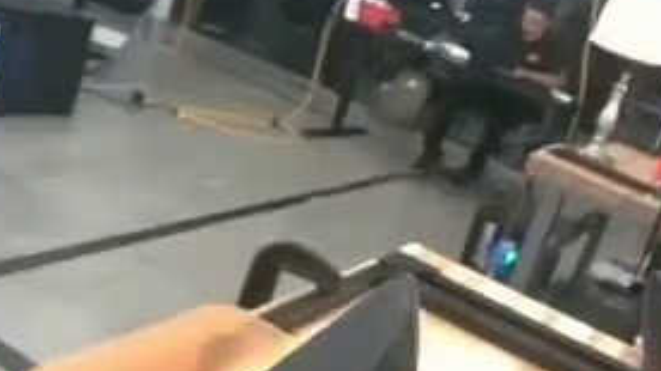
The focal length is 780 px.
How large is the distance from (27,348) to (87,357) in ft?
5.88

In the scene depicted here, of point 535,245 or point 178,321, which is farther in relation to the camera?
point 535,245

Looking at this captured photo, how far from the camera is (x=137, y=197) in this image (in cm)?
331.2

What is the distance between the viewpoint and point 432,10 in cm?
487.5

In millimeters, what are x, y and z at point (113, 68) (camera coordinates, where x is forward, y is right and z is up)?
(4955, -1273, 710)

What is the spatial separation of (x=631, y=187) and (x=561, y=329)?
125.6cm

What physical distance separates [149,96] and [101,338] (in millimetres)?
2603

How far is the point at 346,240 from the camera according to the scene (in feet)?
11.60

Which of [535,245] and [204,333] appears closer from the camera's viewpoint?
[204,333]

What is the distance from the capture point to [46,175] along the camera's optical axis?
326.9 cm

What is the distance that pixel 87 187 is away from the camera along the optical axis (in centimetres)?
327.8

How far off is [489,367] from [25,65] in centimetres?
339.7

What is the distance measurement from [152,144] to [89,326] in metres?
1.77

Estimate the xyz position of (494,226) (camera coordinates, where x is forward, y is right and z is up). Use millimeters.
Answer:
(2736, 591, -146)

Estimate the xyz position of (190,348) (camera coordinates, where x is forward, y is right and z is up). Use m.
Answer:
(0.581, -0.097, -0.116)

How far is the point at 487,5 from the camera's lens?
4792 millimetres

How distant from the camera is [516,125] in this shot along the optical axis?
447.8 centimetres

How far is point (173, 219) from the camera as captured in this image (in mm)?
3202

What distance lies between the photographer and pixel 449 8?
192.93 inches

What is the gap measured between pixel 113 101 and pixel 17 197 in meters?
1.59
